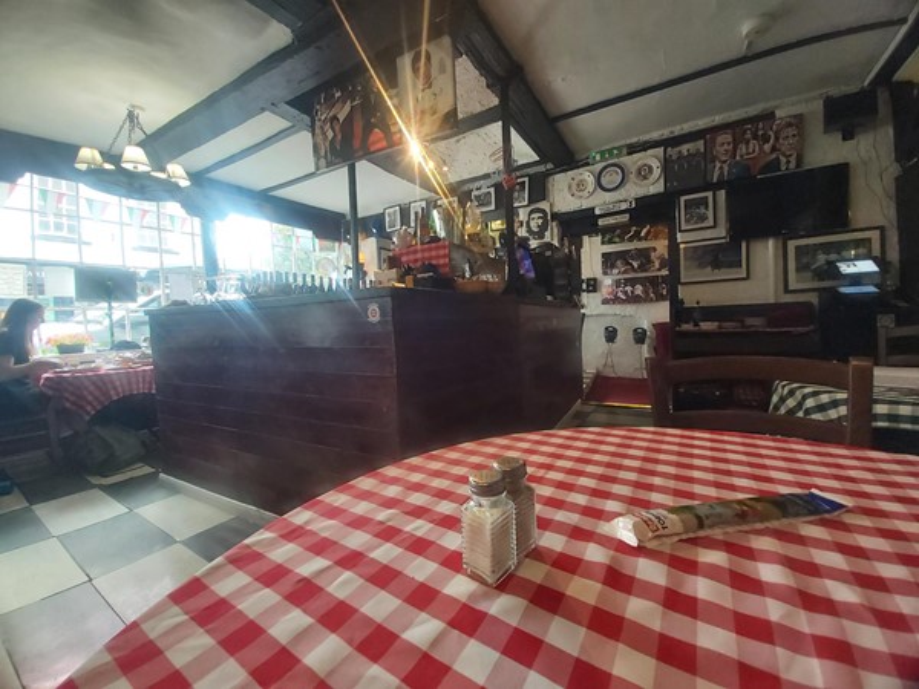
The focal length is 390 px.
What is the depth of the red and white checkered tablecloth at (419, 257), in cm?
206.1
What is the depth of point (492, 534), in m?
0.459
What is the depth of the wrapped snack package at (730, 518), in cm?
52.7
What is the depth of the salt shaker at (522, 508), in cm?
50.5
